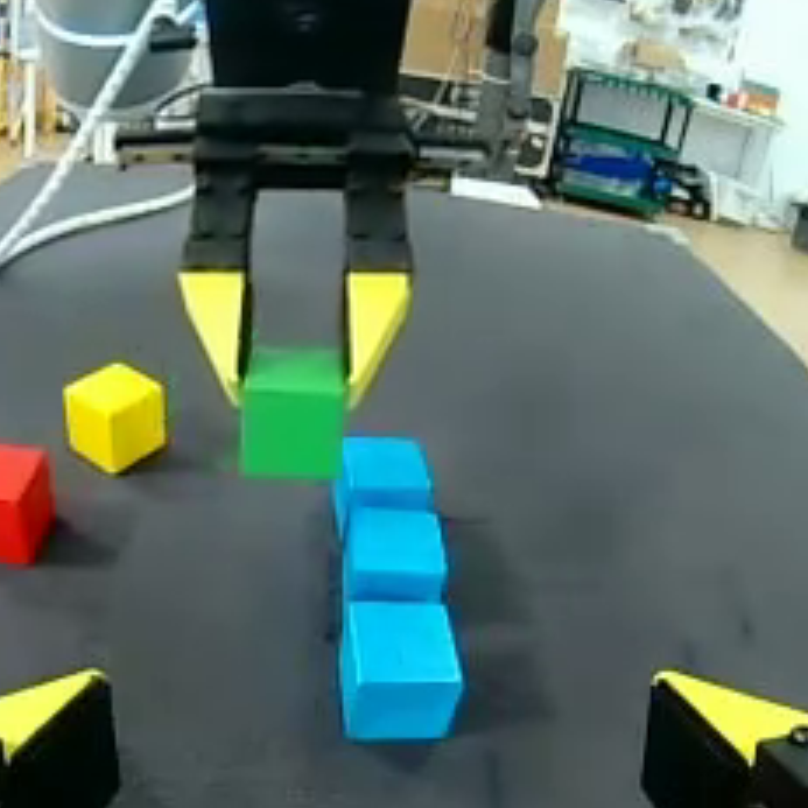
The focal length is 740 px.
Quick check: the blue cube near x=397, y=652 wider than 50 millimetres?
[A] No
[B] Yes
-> A
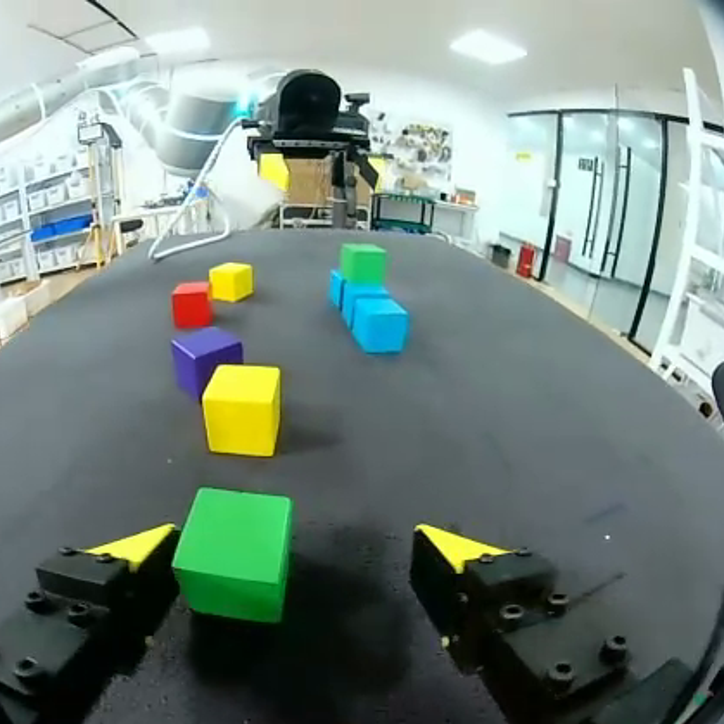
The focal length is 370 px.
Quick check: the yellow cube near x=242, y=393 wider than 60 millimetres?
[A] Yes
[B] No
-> B
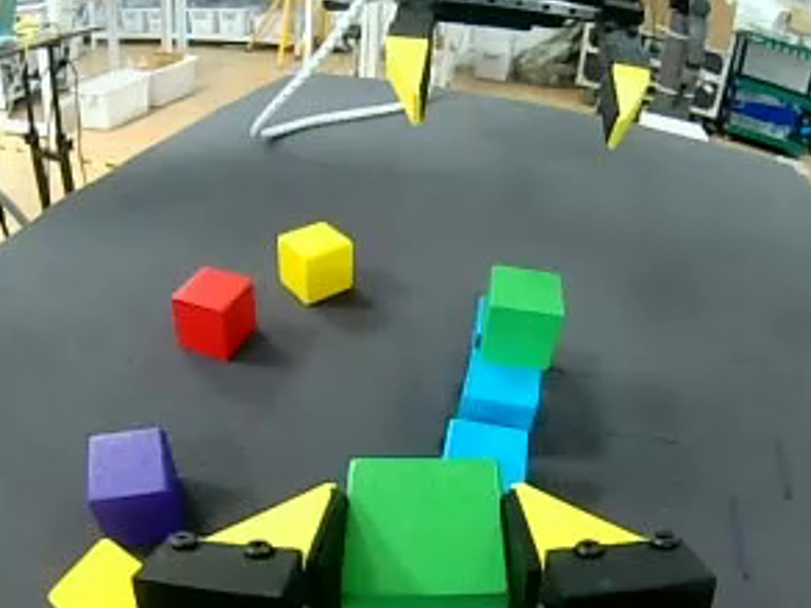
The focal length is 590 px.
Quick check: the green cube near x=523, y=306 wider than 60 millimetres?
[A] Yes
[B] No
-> B
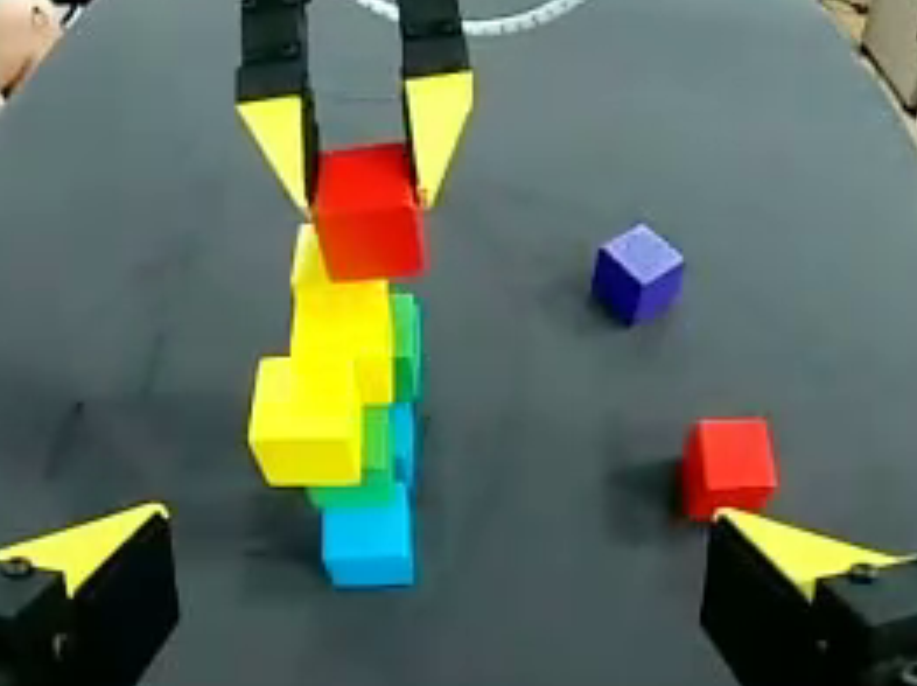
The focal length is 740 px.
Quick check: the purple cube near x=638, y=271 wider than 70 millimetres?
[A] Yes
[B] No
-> B
